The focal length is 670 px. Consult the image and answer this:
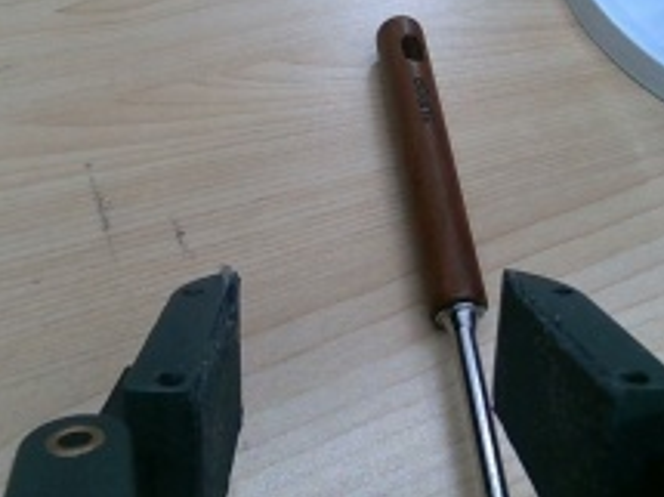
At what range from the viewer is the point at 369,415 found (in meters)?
0.184

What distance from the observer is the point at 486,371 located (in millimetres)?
195

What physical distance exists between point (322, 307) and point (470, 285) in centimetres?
4.4

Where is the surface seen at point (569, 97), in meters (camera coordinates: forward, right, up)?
(0.269, 0.092, 0.058)

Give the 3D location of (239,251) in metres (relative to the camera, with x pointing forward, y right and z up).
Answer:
(0.210, -0.029, -0.001)

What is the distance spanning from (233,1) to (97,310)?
150 mm

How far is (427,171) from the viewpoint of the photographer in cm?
21.6

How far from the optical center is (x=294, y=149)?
0.236 m

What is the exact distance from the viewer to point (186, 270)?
0.203m

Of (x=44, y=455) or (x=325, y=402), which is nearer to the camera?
(x=44, y=455)

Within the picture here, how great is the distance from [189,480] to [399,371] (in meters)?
0.125

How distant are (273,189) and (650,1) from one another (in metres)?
0.186

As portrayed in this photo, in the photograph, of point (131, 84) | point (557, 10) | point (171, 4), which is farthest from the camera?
point (557, 10)

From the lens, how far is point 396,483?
0.174 meters

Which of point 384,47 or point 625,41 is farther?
point 625,41

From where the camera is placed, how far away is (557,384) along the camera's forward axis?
84 mm

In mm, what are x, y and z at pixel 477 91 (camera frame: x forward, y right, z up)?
(264, 55, 60)

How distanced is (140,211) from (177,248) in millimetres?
19

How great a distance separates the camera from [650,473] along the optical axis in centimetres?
7.4

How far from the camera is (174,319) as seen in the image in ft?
0.289

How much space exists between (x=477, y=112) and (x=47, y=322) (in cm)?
16.9

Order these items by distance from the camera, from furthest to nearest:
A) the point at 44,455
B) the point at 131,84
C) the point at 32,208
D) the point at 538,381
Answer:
1. the point at 131,84
2. the point at 32,208
3. the point at 538,381
4. the point at 44,455

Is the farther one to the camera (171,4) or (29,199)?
(171,4)
